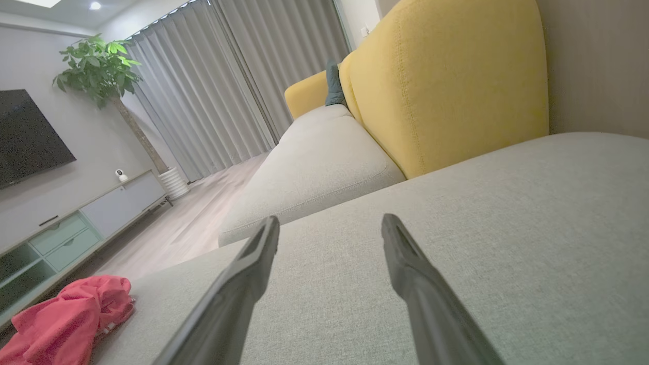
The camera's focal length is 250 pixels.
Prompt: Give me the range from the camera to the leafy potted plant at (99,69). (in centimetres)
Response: 274.1cm

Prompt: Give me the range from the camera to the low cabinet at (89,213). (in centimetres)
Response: 207.2cm

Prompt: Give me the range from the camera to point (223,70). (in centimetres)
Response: 355.6cm

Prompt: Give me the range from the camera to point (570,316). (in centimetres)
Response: 16.7cm

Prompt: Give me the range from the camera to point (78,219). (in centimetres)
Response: 198.7cm

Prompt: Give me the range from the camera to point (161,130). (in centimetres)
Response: 383.9cm

